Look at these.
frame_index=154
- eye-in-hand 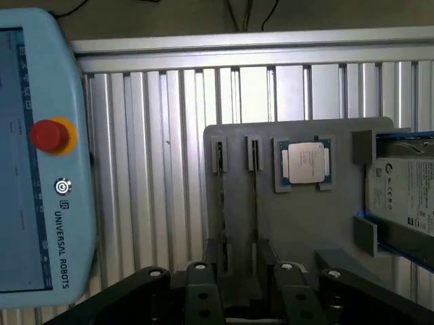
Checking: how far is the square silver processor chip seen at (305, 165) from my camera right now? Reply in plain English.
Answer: The distance from the camera to the square silver processor chip seen at (305, 165) comes out to 27.6 centimeters.
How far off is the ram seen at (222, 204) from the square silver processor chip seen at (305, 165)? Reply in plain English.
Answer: Between the square silver processor chip seen at (305, 165) and the ram seen at (222, 204), the distance is 9.6 centimeters.
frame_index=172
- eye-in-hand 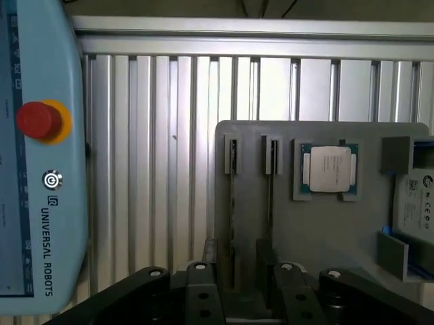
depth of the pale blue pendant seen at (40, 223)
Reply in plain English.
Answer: Looking through the camera, the pale blue pendant seen at (40, 223) is about 22.9 centimeters away.
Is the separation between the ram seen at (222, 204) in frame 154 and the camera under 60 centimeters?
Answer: yes
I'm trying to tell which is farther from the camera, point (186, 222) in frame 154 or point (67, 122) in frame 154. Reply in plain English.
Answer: Of point (186, 222) in frame 154 and point (67, 122) in frame 154, the one farther from the camera is point (186, 222) in frame 154.
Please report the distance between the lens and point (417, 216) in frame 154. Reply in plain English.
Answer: Point (417, 216) in frame 154 has a depth from the camera of 21.3 centimeters.
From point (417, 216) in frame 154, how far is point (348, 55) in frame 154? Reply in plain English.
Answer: The vector from point (417, 216) in frame 154 to point (348, 55) in frame 154 has a length of 18.1 centimeters.
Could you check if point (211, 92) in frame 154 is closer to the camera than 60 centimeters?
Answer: yes
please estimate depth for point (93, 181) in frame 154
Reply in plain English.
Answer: Measured from the camera, point (93, 181) in frame 154 is 30.0 centimeters away.
